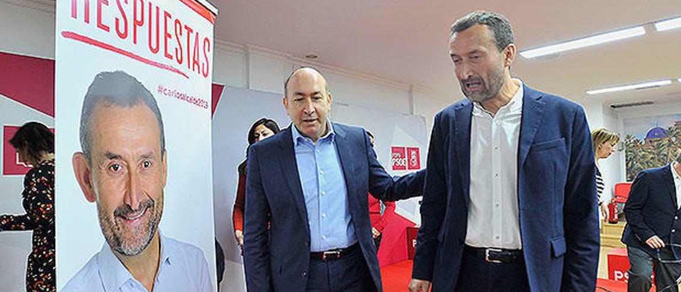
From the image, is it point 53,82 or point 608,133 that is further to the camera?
point 608,133

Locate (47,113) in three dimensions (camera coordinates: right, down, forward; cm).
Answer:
(-207, -23, 281)

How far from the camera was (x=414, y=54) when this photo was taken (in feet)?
16.1

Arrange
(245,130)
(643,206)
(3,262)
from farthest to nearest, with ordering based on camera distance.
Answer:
(245,130)
(643,206)
(3,262)

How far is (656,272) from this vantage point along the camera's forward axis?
312 cm

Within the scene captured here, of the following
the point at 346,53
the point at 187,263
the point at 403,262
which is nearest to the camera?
the point at 187,263

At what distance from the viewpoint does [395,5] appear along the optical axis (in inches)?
133

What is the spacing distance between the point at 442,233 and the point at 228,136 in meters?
2.81

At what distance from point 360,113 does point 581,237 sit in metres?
4.37

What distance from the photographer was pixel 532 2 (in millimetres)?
3391

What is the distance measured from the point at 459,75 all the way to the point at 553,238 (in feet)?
1.95

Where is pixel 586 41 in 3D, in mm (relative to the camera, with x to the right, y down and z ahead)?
(2641, -1119, 4488)

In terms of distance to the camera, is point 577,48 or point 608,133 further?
point 577,48

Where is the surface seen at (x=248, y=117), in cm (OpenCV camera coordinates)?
(-93, -28, 406)

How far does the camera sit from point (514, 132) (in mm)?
1362

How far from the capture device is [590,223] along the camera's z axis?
129cm

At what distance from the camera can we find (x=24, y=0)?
9.34 feet

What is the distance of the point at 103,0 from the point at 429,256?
135 centimetres

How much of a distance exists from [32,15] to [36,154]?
4.00 ft

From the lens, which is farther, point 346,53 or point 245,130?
point 346,53

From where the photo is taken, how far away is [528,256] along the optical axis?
4.17 feet

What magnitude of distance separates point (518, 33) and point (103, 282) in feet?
13.9

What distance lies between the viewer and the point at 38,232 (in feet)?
6.92
